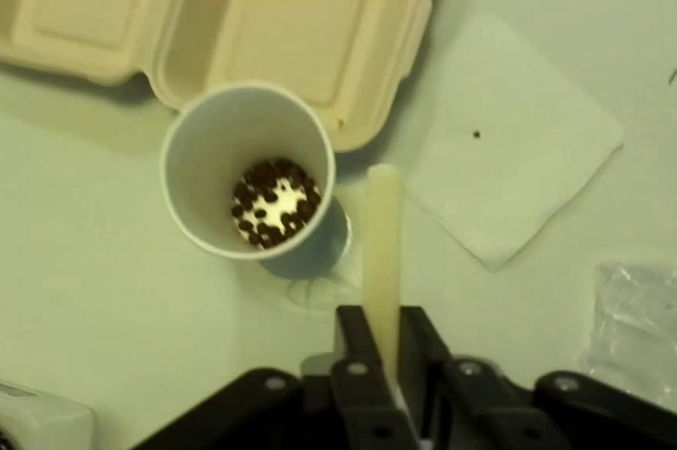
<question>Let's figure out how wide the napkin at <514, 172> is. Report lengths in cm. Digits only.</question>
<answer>11.7</answer>
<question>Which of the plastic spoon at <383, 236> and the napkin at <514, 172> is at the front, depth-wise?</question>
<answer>plastic spoon</answer>
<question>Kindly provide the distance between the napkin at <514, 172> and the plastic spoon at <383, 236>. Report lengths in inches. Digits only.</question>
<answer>9.8</answer>
